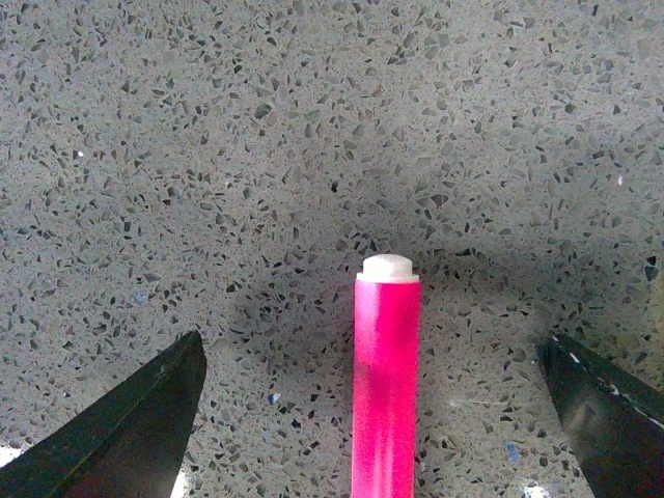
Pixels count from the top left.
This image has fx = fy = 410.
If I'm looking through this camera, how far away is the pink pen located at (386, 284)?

9.2 cm

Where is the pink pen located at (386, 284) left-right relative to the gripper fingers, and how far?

0.4 cm right

